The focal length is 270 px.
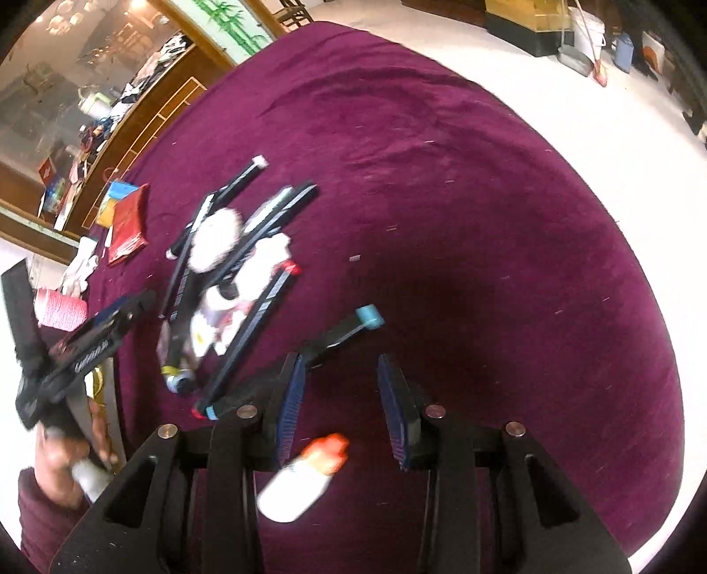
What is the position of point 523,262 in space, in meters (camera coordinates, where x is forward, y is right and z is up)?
(0.125, 0.101, 0.015)

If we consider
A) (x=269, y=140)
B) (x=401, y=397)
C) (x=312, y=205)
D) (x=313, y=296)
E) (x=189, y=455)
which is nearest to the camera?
(x=189, y=455)

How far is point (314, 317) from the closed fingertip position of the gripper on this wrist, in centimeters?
5.1

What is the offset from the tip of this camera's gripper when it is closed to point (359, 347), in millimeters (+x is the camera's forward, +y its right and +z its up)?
(26, 10, 3)

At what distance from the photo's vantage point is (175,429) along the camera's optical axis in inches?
2.47

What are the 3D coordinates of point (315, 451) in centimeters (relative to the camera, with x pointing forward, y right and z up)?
(13.0, -1.3, -8.9)

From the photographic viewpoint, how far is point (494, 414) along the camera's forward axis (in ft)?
0.37

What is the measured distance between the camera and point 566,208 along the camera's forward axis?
115 mm

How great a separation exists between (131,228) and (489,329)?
461 millimetres

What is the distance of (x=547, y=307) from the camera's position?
113 millimetres

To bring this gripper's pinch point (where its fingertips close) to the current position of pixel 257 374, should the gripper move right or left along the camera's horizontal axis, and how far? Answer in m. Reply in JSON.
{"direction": "left", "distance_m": 0.058}

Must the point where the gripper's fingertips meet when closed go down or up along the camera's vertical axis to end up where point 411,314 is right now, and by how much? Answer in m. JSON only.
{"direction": "up", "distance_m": 0.023}

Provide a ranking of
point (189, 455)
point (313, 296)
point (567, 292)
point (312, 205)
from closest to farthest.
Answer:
1. point (189, 455)
2. point (567, 292)
3. point (313, 296)
4. point (312, 205)

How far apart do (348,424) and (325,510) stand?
67 mm

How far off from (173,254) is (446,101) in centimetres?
30.3

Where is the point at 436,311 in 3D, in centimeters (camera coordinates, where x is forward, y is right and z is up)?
(14.2, 5.3, -1.2)

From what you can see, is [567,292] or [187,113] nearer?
[567,292]

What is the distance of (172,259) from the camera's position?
10.69 inches

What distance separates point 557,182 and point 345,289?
15.8 cm

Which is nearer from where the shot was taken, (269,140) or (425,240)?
(425,240)

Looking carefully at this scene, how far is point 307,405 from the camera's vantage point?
0.16 m

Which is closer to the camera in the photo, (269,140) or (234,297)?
(234,297)

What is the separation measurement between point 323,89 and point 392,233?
0.20 meters

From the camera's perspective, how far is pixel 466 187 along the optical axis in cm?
14.9

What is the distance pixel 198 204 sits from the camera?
27.7cm

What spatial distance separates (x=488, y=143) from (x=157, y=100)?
1.18m

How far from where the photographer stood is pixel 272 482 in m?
0.13
